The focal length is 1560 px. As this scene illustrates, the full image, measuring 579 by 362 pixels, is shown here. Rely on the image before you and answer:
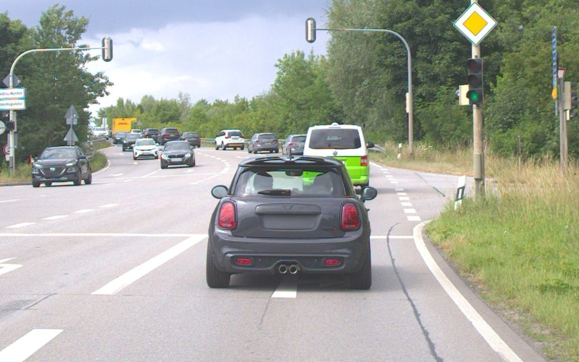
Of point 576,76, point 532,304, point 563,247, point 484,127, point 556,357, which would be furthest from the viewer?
point 484,127

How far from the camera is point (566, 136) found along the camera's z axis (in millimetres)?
58806

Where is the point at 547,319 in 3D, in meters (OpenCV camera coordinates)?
(2.25, 1.21, 13.70)

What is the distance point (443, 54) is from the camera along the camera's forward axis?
79.3 m

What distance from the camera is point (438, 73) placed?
7849 centimetres

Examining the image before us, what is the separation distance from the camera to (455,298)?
1581 cm

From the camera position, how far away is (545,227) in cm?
2379

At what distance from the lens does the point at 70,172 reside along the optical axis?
59.5 metres

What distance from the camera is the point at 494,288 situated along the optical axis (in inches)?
663

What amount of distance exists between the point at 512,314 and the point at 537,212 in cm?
1244

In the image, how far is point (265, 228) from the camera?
15550mm

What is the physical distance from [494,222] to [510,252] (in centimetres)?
604

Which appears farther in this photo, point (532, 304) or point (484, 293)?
point (484, 293)

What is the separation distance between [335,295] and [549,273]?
259 cm

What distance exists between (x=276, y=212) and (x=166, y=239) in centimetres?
950

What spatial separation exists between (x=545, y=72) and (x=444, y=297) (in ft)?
172

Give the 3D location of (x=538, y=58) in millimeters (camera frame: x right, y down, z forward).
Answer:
(11572, -5681, 72596)

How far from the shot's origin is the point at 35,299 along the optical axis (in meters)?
15.3

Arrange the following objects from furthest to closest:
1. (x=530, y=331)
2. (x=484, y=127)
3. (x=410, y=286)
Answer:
(x=484, y=127), (x=410, y=286), (x=530, y=331)

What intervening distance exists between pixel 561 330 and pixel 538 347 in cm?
102

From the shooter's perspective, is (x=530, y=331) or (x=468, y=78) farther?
(x=468, y=78)

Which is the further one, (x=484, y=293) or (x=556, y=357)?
(x=484, y=293)

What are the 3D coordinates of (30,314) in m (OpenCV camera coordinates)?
(-2.30, 1.18, 13.81)
